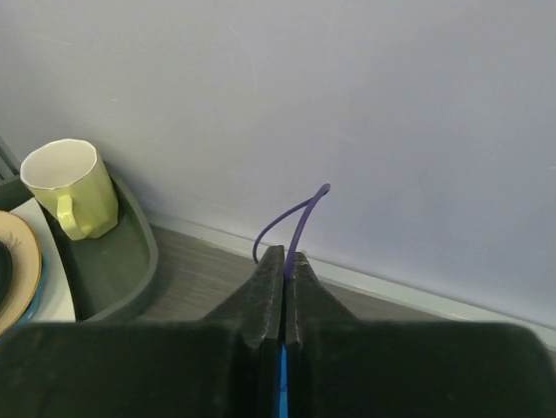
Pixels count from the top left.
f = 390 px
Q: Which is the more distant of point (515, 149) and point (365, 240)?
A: point (365, 240)
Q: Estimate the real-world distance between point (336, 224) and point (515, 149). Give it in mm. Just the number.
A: 201
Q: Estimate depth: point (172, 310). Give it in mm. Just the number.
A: 455
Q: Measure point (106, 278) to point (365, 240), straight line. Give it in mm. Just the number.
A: 314
